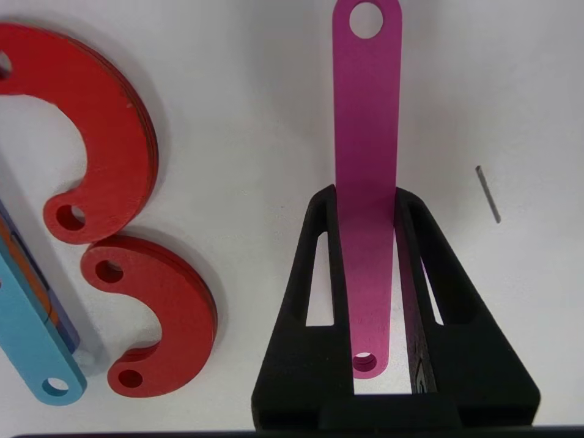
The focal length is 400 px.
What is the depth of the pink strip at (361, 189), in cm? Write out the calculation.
Actual size ~ 1.8 cm
Edge pixels: (335, 189), (396, 189)
Size in the image = 396 - 335 = 61 px
Distance from the camera = focal length * actual size / size in the image = 400 * 1.8 / 61 = 11.8 cm
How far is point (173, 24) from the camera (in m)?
0.122
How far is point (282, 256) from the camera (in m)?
0.152
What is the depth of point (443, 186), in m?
0.145
